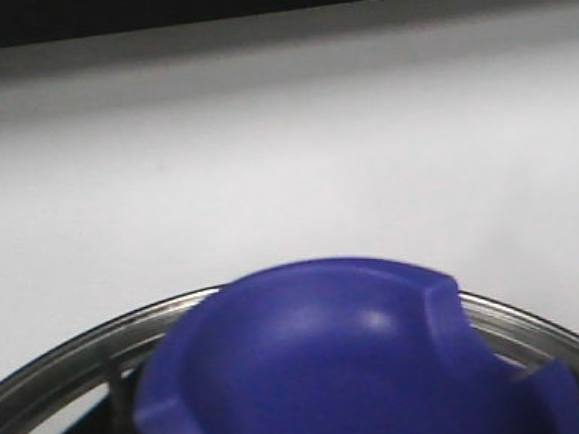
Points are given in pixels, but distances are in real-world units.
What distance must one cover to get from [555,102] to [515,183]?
0.159 feet

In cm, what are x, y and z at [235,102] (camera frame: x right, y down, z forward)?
(-2.6, -5.5, 35.4)

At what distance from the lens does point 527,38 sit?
1.178ft

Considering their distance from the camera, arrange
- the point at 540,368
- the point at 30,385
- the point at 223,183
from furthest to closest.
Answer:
the point at 223,183
the point at 30,385
the point at 540,368

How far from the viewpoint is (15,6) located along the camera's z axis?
25.1 cm

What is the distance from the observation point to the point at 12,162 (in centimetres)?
35.0

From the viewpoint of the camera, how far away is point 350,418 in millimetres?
100

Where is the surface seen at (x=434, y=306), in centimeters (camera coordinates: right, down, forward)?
(2.1, 1.3, 10.6)

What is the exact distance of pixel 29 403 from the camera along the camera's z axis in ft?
0.64

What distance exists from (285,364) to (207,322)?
0.01m

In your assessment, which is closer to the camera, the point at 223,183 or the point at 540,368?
the point at 540,368

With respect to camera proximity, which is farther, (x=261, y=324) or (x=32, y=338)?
(x=32, y=338)

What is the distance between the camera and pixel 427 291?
107 millimetres

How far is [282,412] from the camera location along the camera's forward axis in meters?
0.10

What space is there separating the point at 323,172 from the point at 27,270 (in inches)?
5.95

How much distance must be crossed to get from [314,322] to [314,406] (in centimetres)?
1.4

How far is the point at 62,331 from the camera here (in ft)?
1.27
